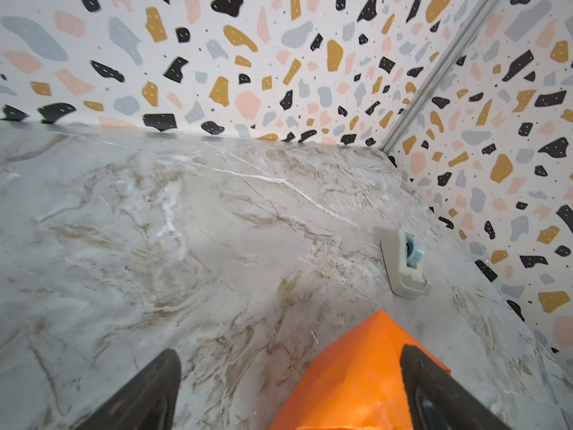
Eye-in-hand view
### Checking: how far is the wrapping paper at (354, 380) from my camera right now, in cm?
17.2 centimetres from the camera.

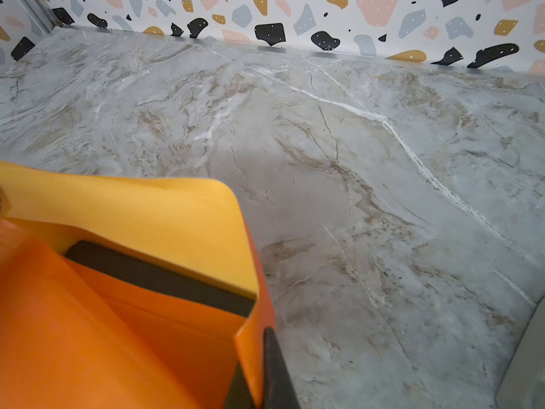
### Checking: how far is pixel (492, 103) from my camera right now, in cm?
34.1 centimetres from the camera.

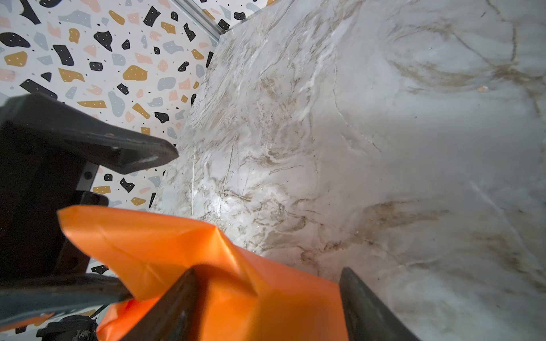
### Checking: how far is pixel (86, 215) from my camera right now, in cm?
7.9 centimetres from the camera.

